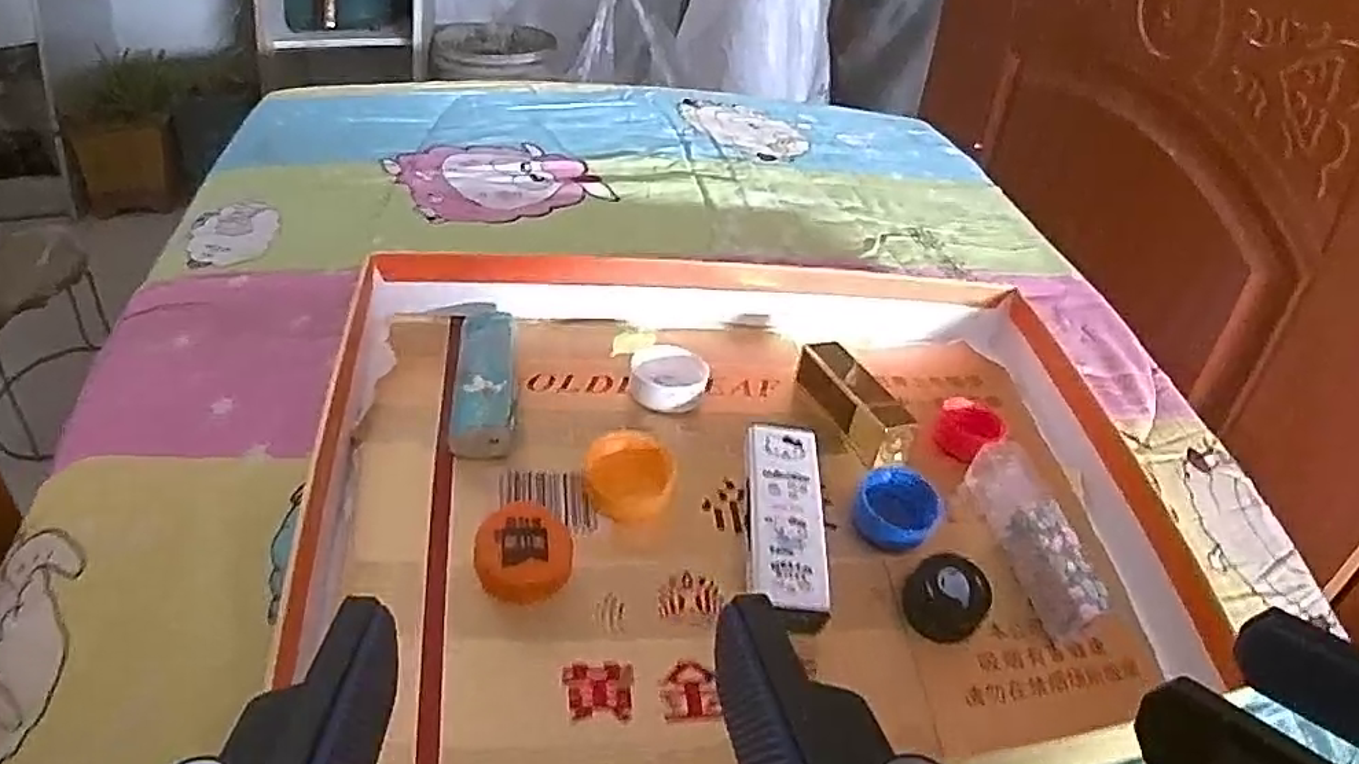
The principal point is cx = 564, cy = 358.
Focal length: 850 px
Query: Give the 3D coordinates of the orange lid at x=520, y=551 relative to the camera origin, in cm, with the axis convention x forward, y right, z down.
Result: [24.7, -1.3, 4.5]
